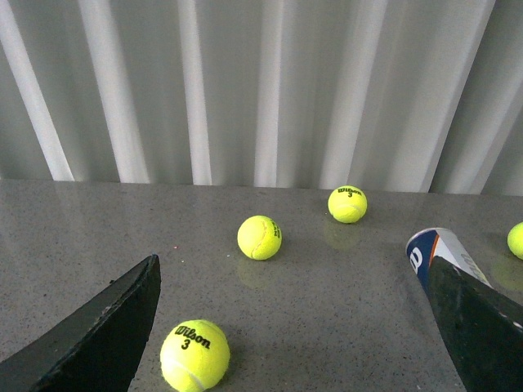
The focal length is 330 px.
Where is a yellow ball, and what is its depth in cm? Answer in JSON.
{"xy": [194, 354], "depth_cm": 30.2}
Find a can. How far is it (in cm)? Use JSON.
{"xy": [429, 242], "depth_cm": 41.2}
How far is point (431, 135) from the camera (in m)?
0.64
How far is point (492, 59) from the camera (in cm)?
58.5
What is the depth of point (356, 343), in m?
0.39
